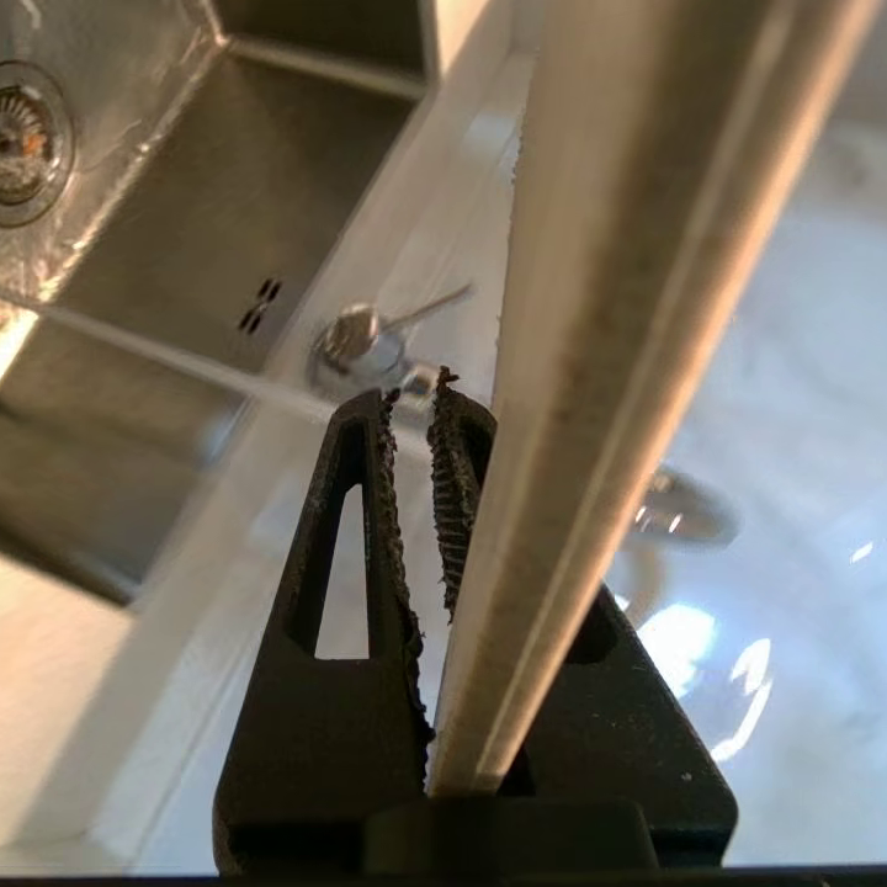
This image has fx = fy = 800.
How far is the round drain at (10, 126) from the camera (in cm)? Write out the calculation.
Actual span ~ 10.4 cm
Edge pixels: (10, 62), (10, 226)
Span in pixels = 226 - 62 = 164 px
Depth = focal length * actual span / span in pixels = 800 * 10.4 / 164 = 50.7 cm
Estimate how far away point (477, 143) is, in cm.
69.6
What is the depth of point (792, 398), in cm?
57.3
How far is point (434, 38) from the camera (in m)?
0.59
